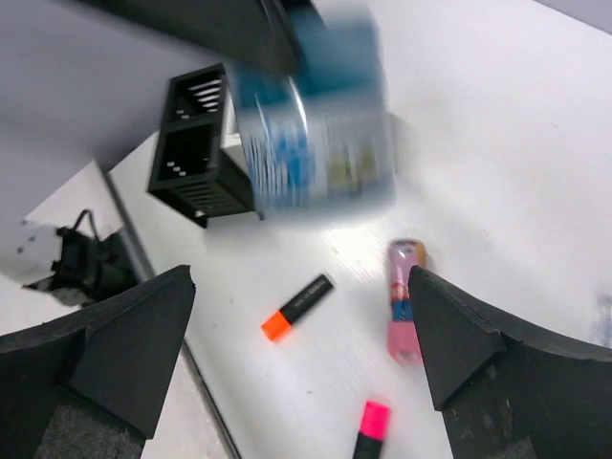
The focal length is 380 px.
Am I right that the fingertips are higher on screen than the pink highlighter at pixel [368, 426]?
Yes.
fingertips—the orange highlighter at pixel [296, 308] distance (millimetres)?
Roughly 330 millimetres.
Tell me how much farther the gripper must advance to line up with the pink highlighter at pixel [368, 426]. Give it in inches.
Roughly 0.4 inches.
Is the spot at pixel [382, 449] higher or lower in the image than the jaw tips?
Lower.
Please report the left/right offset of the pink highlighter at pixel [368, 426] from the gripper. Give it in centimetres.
6.3 centimetres to the right.
